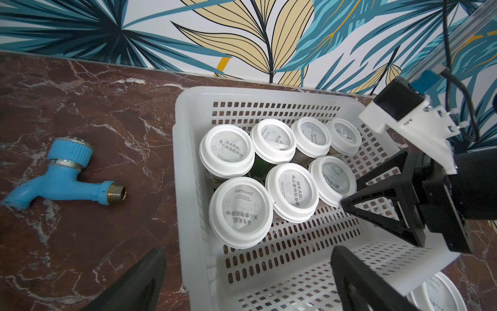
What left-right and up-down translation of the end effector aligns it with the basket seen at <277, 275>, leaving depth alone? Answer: right: 0.039 meters, then down: 0.154 meters
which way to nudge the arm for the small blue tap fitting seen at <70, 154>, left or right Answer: left
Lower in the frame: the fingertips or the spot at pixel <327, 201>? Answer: the fingertips
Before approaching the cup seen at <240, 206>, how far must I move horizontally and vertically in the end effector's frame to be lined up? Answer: left: 0.008 meters, then down: 0.049 meters
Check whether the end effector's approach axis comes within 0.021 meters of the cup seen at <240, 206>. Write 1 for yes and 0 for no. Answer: 0
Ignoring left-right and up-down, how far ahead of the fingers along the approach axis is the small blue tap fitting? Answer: 0.126 meters
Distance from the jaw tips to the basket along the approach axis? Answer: 0.078 meters
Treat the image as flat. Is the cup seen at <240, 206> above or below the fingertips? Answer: above
